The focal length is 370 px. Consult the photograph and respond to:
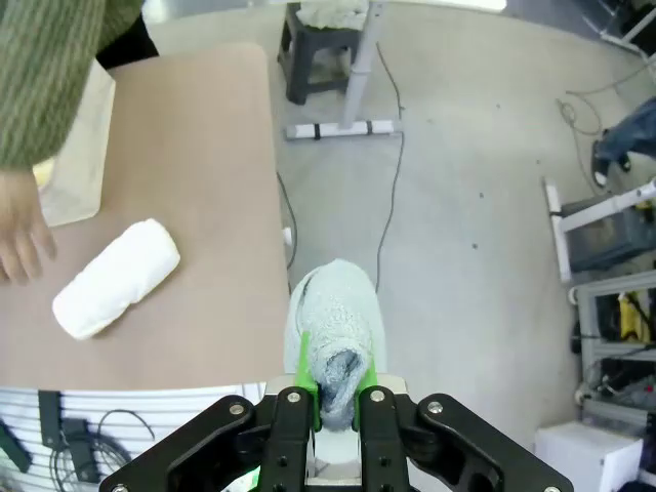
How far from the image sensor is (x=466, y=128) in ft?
5.318

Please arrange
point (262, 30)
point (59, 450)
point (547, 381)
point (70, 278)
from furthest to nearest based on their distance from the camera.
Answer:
point (262, 30) > point (547, 381) > point (59, 450) > point (70, 278)

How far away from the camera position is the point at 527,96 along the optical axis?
1.703 m

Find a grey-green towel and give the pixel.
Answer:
[336, 306]

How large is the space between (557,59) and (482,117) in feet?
2.910

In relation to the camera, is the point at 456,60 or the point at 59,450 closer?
the point at 59,450

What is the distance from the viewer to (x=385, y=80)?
1.627 metres

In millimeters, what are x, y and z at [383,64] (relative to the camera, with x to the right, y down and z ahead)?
(270, -931, 1644)

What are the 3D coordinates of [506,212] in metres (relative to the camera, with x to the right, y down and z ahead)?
(0.816, -0.193, 1.566)

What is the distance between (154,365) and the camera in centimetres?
51.4

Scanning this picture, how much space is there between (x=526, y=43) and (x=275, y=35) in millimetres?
1495

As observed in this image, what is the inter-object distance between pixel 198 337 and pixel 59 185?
0.307 meters

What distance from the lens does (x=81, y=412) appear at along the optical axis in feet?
2.004

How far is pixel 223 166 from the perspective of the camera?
57.0 cm

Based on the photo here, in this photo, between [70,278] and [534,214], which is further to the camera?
[534,214]

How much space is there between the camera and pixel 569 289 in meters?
1.535

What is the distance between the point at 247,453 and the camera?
4.03 inches

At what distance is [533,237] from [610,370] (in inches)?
30.10
